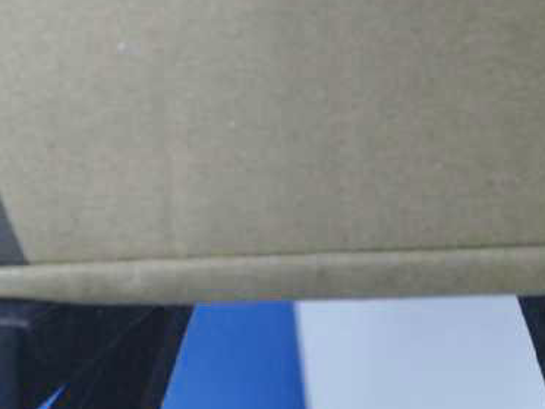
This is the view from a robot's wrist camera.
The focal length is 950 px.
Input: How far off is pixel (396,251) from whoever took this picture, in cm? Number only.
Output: 9.4
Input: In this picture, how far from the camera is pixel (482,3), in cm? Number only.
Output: 8.3
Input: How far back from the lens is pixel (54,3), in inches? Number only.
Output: 3.4
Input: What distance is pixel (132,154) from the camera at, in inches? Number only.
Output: 3.7
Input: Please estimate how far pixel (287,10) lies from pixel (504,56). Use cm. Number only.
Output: 2.0
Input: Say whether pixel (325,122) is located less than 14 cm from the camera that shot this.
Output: yes
